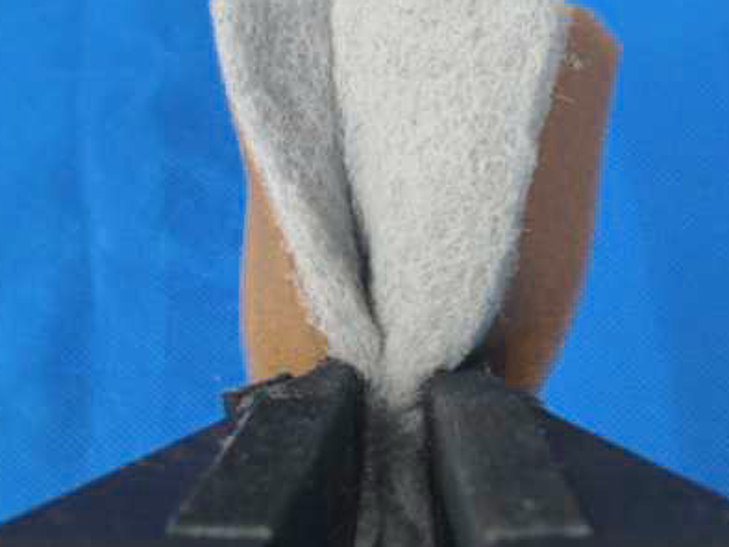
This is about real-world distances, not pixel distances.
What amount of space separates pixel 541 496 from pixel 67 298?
0.23 m

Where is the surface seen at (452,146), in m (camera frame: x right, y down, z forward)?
(0.011, -0.016, 0.156)

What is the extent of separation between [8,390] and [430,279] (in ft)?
0.56

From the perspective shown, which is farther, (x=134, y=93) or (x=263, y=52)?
(x=134, y=93)

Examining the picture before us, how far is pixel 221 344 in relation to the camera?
0.29 meters

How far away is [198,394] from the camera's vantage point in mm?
288

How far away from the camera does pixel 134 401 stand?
0.29 m

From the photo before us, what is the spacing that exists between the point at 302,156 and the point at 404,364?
0.03 metres

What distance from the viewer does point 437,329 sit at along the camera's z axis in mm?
152

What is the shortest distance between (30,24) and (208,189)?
7.3cm

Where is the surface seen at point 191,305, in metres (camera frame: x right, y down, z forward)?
(-0.042, 0.008, 0.297)

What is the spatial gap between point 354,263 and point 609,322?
14.2 cm

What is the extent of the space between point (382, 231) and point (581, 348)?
137 mm

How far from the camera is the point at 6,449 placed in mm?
287

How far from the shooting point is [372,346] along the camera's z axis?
154mm

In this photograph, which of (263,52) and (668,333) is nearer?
(263,52)

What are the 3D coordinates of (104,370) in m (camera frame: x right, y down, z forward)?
(-0.063, 0.024, 0.293)

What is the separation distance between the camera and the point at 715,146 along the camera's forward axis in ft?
0.99

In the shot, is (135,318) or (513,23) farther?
(135,318)

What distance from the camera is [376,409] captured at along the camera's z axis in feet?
0.50

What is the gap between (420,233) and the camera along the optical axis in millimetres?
156
